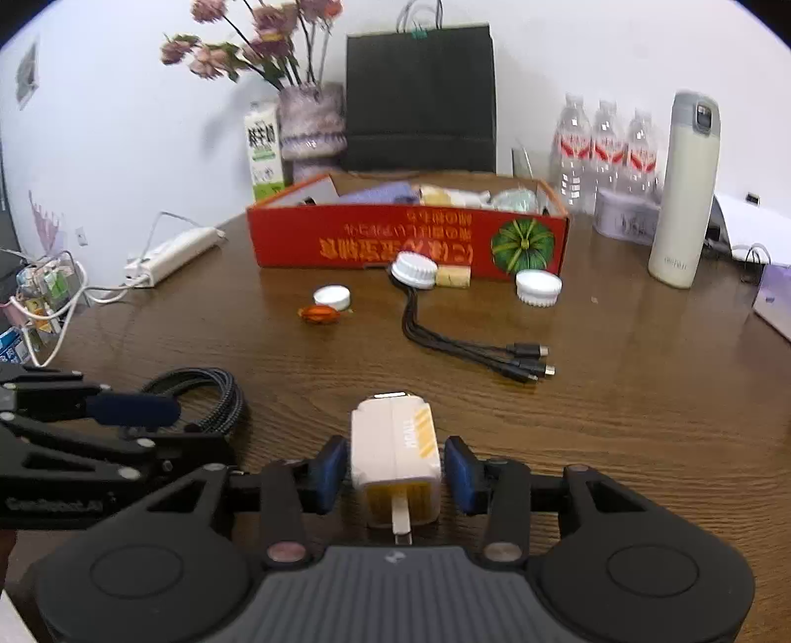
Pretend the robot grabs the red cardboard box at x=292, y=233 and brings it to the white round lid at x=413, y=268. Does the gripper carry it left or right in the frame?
Right
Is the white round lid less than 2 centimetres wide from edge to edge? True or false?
False
